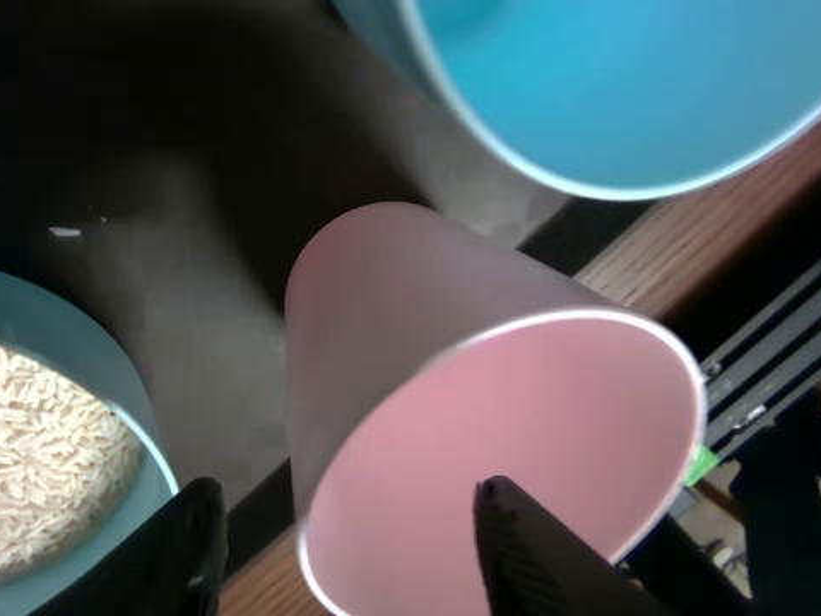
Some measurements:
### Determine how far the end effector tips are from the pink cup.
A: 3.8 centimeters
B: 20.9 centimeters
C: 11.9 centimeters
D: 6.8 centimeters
D

